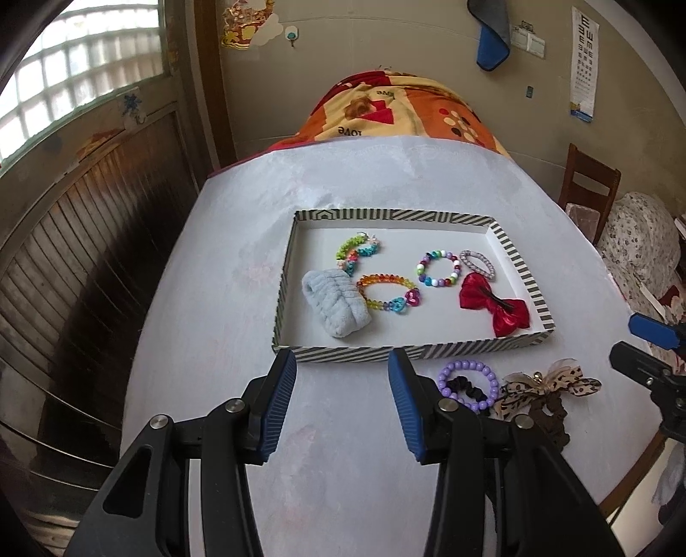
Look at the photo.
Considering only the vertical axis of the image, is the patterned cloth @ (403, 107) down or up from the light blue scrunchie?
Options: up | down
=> up
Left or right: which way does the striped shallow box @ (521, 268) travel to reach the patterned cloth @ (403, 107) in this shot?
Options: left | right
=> left
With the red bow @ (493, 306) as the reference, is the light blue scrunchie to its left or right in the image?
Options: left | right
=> left
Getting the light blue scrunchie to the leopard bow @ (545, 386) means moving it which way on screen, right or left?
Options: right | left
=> right
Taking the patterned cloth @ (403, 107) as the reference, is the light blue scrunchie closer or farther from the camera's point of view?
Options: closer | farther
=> closer
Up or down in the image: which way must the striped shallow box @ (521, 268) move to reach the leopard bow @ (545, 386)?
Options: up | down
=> down
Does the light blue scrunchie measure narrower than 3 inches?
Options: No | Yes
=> Yes
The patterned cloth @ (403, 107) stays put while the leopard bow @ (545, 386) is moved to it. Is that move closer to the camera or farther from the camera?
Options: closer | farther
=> farther
